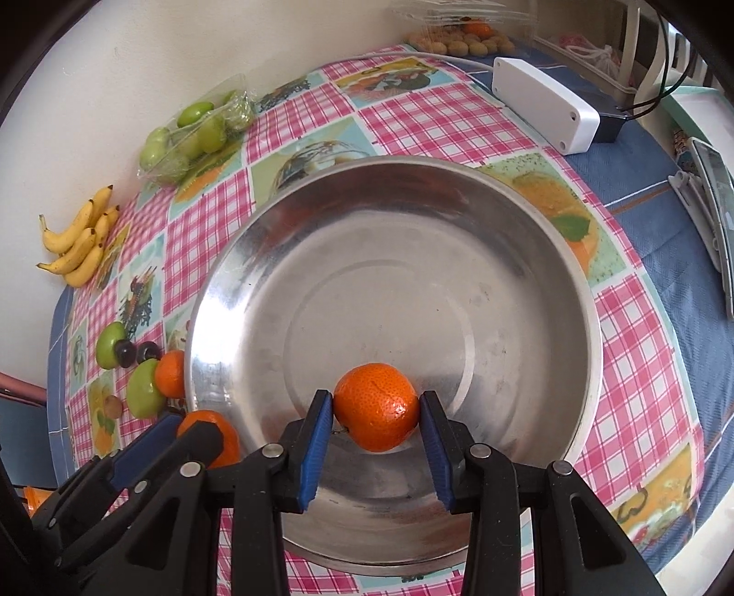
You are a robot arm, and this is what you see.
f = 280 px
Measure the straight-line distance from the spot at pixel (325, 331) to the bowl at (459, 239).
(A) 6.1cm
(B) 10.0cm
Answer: (B) 10.0cm
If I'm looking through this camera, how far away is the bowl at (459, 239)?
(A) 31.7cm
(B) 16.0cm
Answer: (B) 16.0cm
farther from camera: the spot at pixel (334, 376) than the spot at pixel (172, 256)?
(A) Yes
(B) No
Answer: (B) No
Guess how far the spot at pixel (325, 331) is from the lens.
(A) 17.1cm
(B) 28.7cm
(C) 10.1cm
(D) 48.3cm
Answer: (A) 17.1cm
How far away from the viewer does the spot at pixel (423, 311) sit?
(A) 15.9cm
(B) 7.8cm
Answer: (A) 15.9cm
